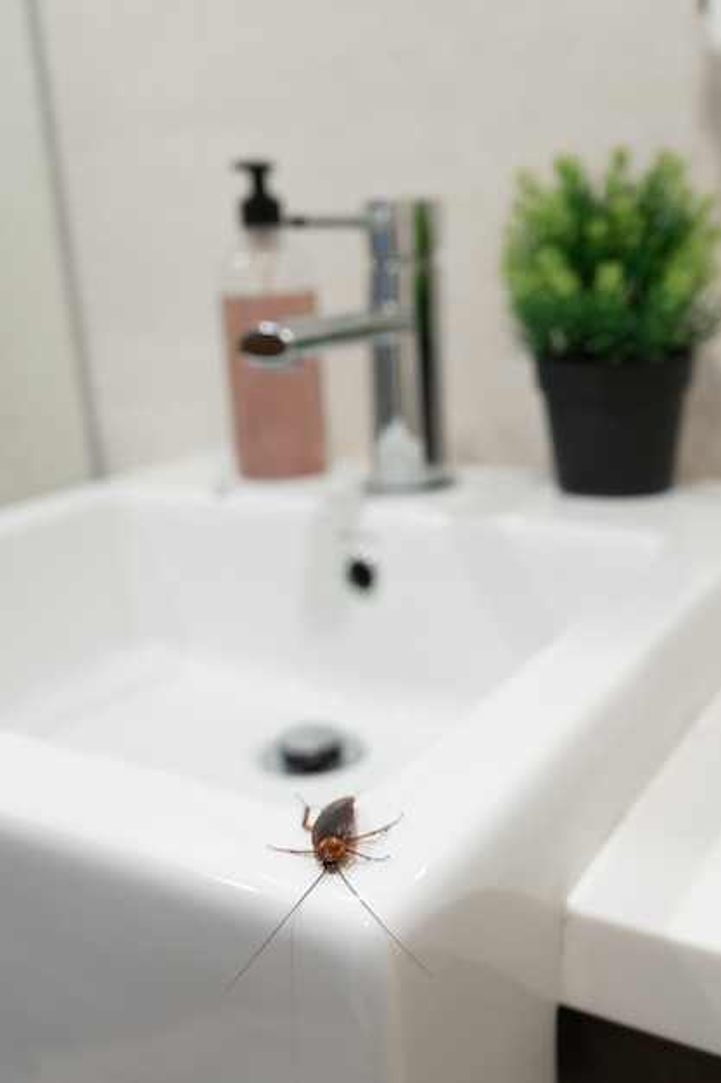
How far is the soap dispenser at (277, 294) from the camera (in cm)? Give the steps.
Endpoints: (251, 160), (283, 479)
True span ~ 24.4 cm
Span in the image = sqrt((283 - 251)**2 + (479 - 160)**2) = 321 px
Focal length ~ 1010 px
Depth = focal length * true span / span in the image = 1010 * 24.4 / 321 = 76.8 cm
